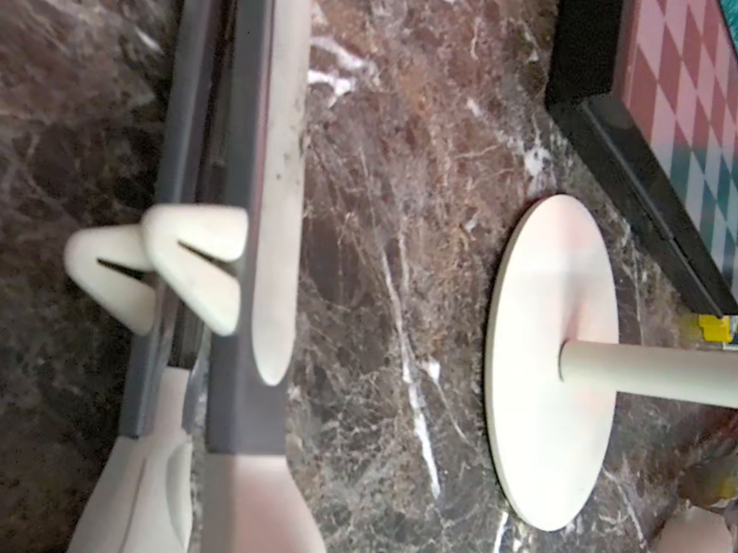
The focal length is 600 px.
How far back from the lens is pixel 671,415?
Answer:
roughly 17.9 inches
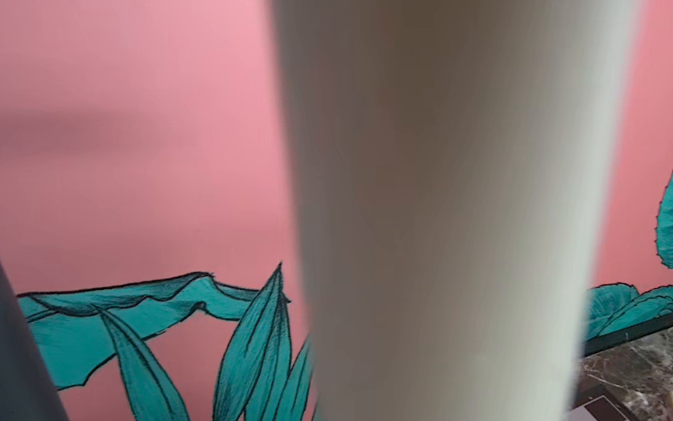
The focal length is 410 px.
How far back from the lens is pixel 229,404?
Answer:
roughly 16.9 inches
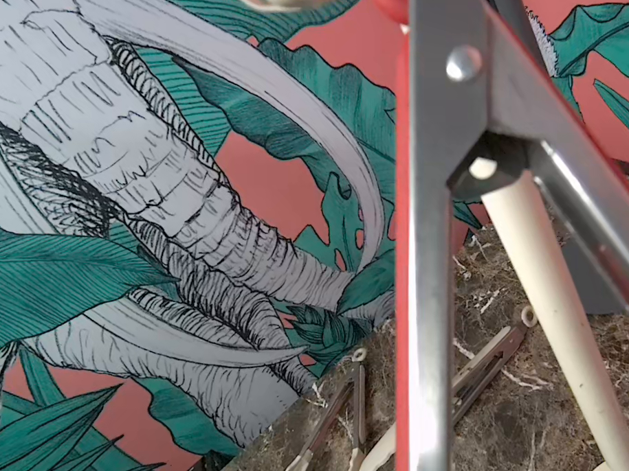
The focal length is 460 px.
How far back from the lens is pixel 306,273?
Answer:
roughly 27.4 inches
